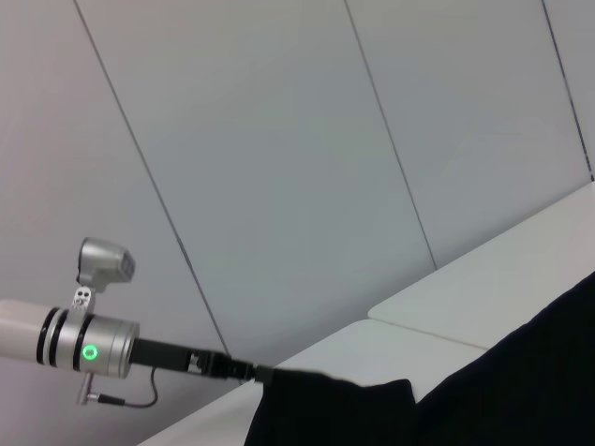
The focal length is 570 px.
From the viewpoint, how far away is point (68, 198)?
0.76 m

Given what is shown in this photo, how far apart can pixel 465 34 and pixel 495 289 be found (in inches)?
18.04

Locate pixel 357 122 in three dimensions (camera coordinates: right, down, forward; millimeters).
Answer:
(97, -162, 913)

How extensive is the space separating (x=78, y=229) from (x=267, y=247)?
10.58 inches

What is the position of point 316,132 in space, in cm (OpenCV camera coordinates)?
(2.9, -14.2, 88.7)

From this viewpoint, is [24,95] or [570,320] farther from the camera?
[24,95]

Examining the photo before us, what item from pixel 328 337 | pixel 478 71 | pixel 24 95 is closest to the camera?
pixel 24 95

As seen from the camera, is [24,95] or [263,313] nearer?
[24,95]

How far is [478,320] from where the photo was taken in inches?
27.80

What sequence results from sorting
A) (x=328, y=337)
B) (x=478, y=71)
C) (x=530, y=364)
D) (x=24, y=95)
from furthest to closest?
(x=478, y=71)
(x=328, y=337)
(x=24, y=95)
(x=530, y=364)

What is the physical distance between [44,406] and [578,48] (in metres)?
1.03

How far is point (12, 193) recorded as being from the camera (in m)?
0.73

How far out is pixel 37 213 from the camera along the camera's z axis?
0.74 m

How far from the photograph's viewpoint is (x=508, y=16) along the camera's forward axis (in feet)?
3.29

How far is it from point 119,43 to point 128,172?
172 millimetres

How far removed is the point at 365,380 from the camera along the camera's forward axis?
0.67 m

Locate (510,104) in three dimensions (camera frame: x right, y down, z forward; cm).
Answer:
(38.2, -21.3, 102.4)

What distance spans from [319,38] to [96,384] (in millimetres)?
597

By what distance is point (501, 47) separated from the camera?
100.5 centimetres

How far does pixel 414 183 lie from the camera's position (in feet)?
3.16

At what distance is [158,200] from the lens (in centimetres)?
80.0

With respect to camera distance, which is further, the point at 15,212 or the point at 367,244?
the point at 367,244

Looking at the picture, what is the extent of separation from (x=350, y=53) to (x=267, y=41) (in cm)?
13.9
